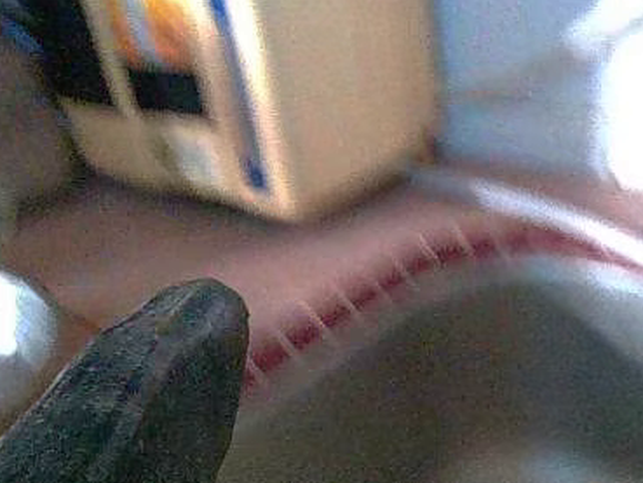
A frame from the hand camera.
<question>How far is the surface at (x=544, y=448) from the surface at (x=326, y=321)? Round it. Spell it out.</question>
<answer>sixteen centimetres</answer>
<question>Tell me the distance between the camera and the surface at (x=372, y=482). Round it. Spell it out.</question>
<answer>thirty-five centimetres</answer>
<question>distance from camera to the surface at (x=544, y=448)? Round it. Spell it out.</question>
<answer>thirty-eight centimetres</answer>
